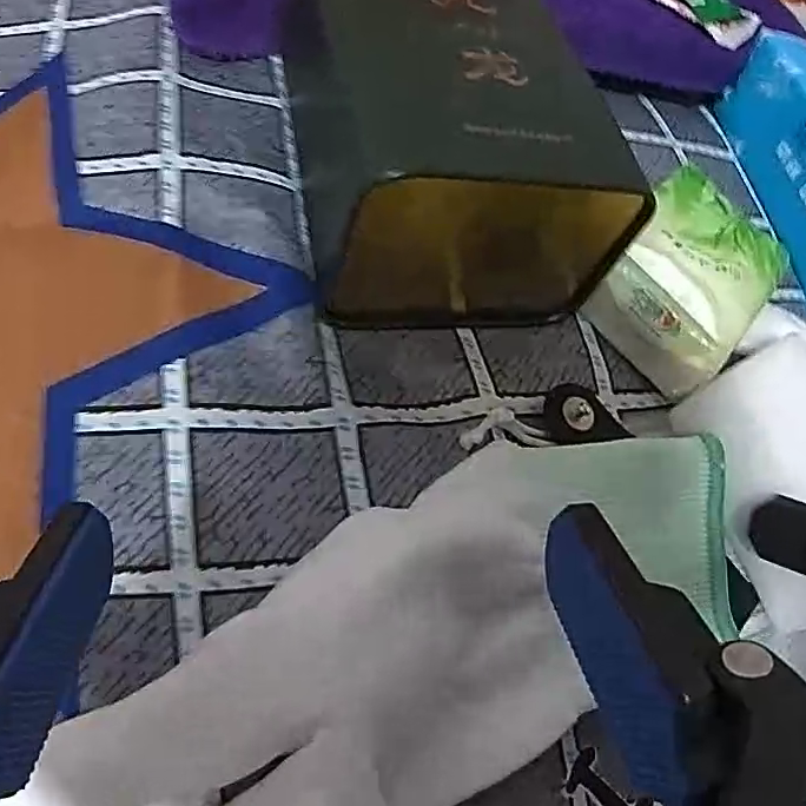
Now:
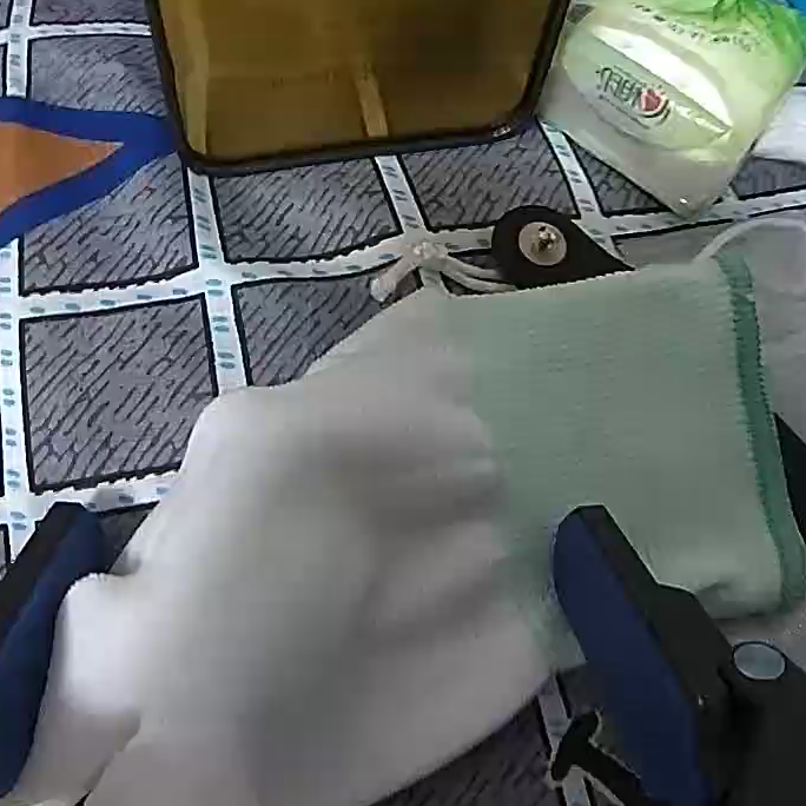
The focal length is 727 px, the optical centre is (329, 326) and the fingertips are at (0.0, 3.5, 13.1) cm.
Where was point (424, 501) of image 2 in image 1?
[495, 593]
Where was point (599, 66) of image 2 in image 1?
[634, 286]
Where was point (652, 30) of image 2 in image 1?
[672, 255]
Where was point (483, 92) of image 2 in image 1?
[544, 292]
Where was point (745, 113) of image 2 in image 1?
[730, 333]
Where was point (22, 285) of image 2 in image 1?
[189, 399]
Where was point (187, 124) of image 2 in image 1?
[324, 284]
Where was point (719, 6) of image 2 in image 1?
[720, 233]
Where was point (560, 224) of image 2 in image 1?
[590, 400]
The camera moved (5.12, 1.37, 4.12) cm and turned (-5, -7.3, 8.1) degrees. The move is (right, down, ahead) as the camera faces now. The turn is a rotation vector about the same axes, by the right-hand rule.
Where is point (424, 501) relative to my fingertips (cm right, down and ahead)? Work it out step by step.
In image 1: (495, 593)
Lens distortion: too large to triangulate
Depth by eye ≈ 10.7 cm
Right of the camera = (x - centre x) · depth / focal length = (424 - 329) · 10.7 / 727 = 1.4 cm
Down from the camera = (y - centre y) · depth / focal length = (501 - 326) · 10.7 / 727 = 2.6 cm
Offset = (right, down, depth) - fingertips = (1.4, 2.6, 10.7) - (0.0, 3.5, 13.1) = (1.4, -0.9, -2.4) cm
Between the fingers? maybe
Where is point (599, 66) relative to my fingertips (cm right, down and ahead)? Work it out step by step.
In image 1: (634, 286)
Lens distortion: significant, but it mostly cancels in the depth
Corrected for the turn = (634, 286) rotated by (5, 7.3, -8.1) degrees = (740, 164)
Parallax in x = 740 - 599 = 141 px
Pixels from centre = 740 - 329 = 411 px
Depth = (focal length · move right - pixels from centre · move ahead) / parallax = (727 · 5.12 - 411 · 4.12) / 141 = (3722.24 - 1693.32) / 141 = 2028.92 / 141 = 14.4 cm
Right of the camera ≈ 5.9 cm
Down from the camera ≈ -5.7 cm
Offset = (right, down, depth) - fingertips = (5.9, -5.7, 14.4) - (0.0, 3.5, 13.1) = (5.9, -9.2, 1.3) cm
Between the fingers? no
